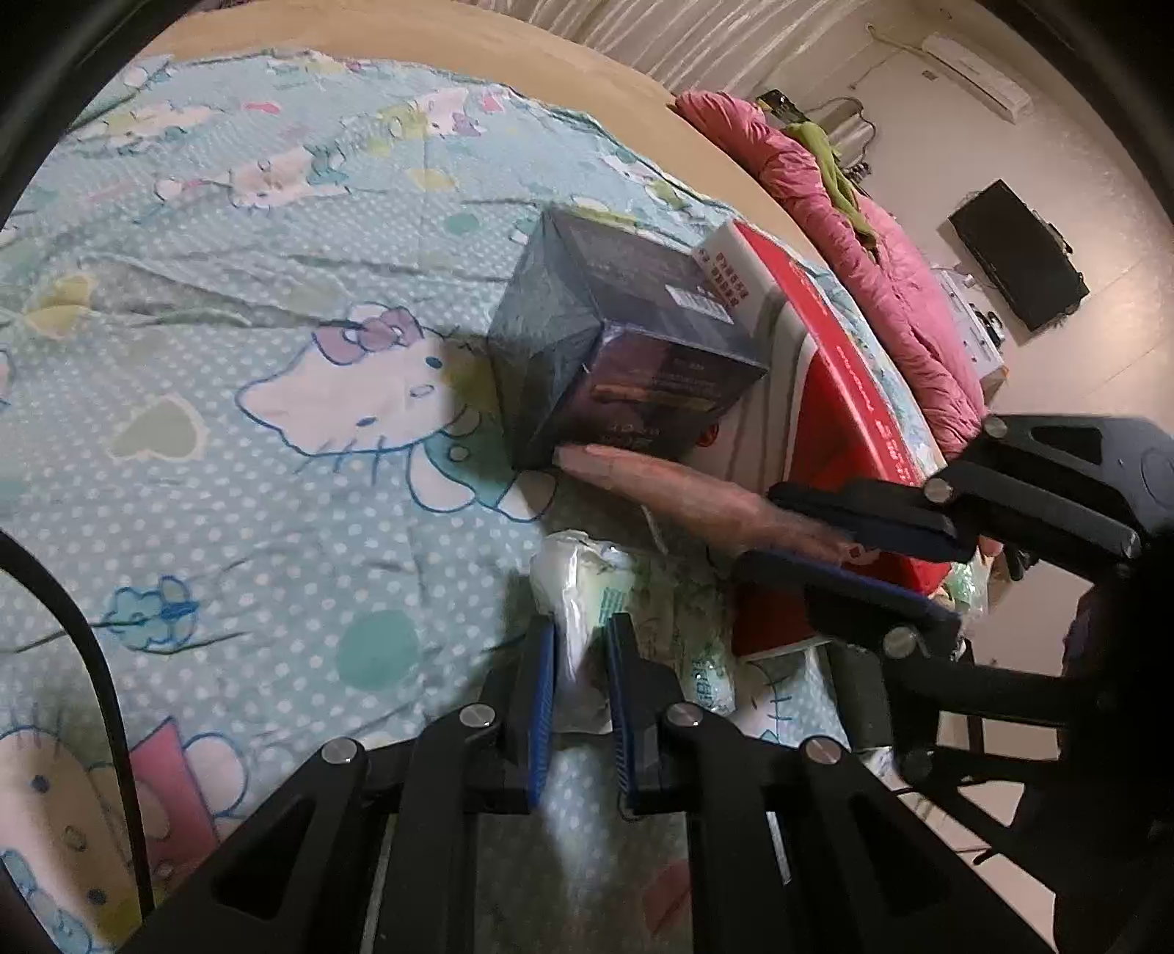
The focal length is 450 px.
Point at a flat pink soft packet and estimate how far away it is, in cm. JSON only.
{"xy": [682, 492], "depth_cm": 12.9}
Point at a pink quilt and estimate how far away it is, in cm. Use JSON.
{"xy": [902, 284], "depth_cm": 76.8}
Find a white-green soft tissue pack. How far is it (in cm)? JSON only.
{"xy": [587, 610], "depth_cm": 12.1}
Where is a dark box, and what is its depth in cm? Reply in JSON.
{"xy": [624, 353], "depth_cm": 12.4}
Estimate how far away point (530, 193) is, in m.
0.247
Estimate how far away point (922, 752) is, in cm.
6.4
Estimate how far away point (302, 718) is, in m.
0.087
